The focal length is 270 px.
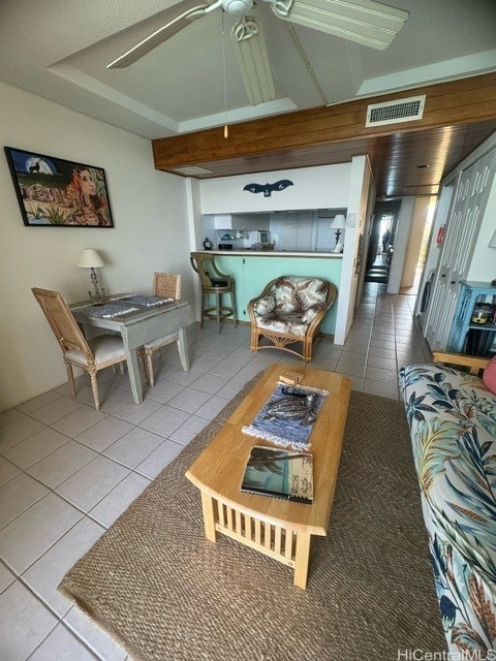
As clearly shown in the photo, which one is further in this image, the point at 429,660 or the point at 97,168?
the point at 97,168

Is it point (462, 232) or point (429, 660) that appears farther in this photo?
point (462, 232)

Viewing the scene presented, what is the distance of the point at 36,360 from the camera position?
2430 mm

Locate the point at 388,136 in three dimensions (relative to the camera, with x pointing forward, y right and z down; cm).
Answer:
(231, 120, -167)

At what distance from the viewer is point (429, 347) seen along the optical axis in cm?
332

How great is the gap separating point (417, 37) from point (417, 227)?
5.44 meters

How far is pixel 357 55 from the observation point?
174 cm

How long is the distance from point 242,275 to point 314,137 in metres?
1.93

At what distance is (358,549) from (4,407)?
276 cm

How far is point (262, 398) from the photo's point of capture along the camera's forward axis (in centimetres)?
161

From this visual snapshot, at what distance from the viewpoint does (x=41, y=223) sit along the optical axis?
2285mm

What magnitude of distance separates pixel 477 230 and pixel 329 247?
396 cm

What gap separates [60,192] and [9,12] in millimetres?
1197

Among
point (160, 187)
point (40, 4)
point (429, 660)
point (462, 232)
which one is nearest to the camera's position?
point (429, 660)

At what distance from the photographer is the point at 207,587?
108 centimetres

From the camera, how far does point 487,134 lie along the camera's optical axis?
2283mm

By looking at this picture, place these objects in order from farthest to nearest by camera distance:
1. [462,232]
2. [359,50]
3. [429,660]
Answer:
1. [462,232]
2. [359,50]
3. [429,660]

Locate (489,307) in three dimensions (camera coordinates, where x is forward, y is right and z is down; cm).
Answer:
(211, 190, -18)

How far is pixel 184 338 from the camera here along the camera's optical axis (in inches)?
107

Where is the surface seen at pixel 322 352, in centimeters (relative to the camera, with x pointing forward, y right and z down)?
(324, 91, 27)

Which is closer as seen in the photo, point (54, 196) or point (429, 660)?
point (429, 660)

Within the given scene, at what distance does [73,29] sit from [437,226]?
449 centimetres

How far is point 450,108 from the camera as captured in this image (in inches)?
79.0
